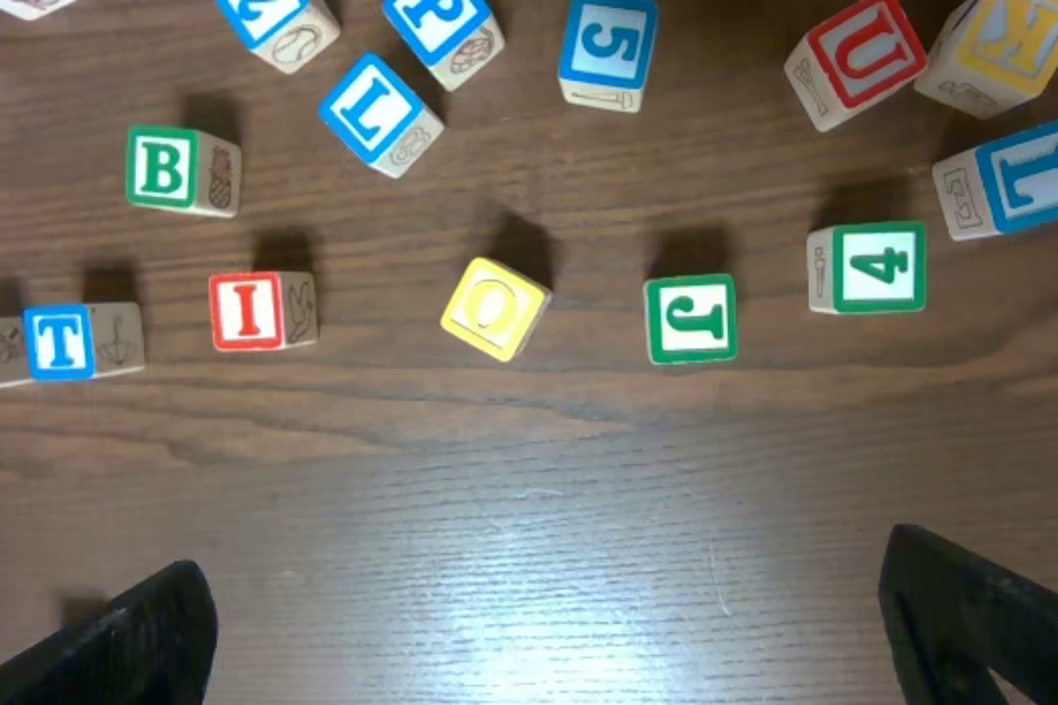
Input: Is the yellow-faced cube at x=499, y=300's width bigger than 2 centimeters? (Y/N)
Output: Y
Input: Tell me how far into the scene the yellow-faced cube at x=499, y=300 sits, measured from the camera. A rough figure will do. Reply in plain English.
Output: The range from the camera to the yellow-faced cube at x=499, y=300 is 24 centimeters.
Input: What is the Euclidean distance between the green-faced cube at x=868, y=262 and the yellow-faced cube at x=499, y=300? A rough figure will do. Reply in plain English.
Output: The green-faced cube at x=868, y=262 and the yellow-faced cube at x=499, y=300 sit about 13 centimeters from each other.
